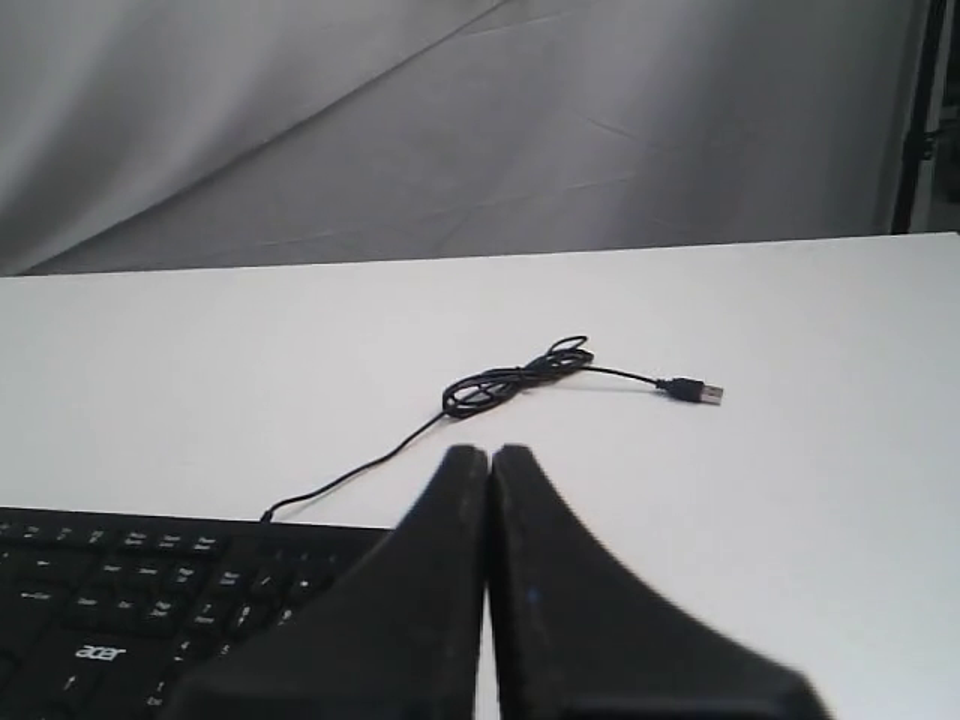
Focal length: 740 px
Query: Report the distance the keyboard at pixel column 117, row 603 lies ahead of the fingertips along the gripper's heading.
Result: For the fingertips to be even with the keyboard at pixel column 117, row 603, the arm must advance 182 mm.
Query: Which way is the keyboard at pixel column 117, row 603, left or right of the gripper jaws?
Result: The keyboard at pixel column 117, row 603 is positioned to the gripper's left.
